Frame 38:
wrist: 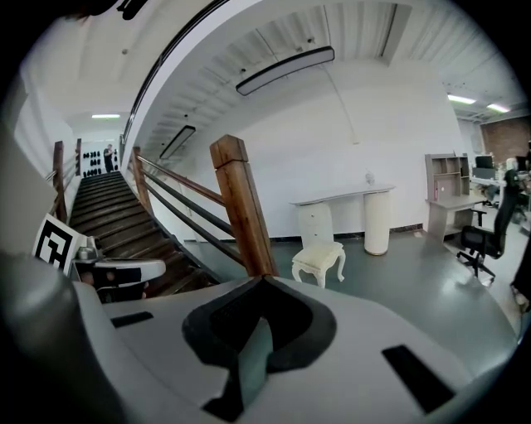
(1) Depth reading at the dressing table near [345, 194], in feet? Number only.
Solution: 3.4
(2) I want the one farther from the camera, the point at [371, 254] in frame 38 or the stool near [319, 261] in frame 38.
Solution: point at [371, 254] in frame 38
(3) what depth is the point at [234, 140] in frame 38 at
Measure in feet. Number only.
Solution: 2.0
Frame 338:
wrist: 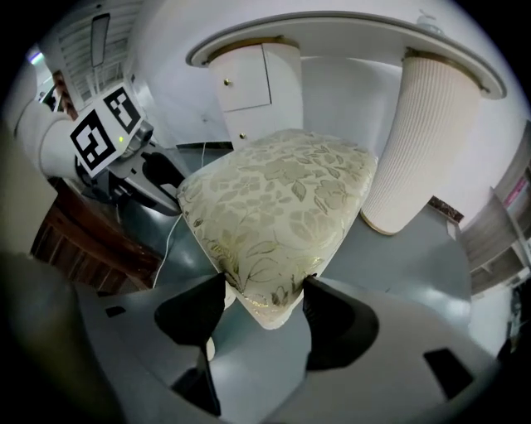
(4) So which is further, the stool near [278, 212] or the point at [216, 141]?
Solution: point at [216, 141]
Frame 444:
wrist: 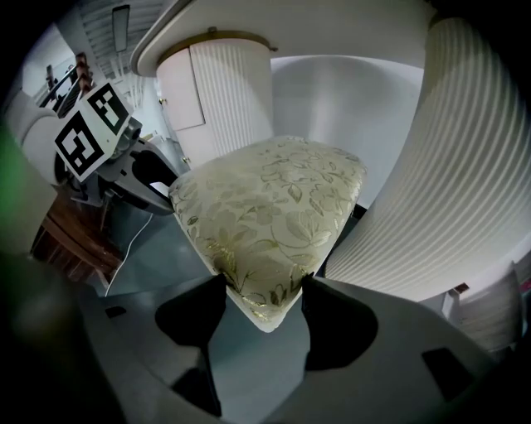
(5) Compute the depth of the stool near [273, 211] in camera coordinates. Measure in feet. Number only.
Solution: 0.3
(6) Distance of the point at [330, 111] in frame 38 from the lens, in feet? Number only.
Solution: 4.1
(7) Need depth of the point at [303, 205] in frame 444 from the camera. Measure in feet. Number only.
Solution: 0.4
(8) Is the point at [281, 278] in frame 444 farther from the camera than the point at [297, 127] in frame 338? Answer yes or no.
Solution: no
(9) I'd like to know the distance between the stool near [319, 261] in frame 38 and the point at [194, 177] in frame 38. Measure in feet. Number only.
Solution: 9.8
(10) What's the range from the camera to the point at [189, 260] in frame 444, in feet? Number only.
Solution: 1.6
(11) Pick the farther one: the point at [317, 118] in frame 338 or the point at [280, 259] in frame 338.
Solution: point at [317, 118] in frame 338
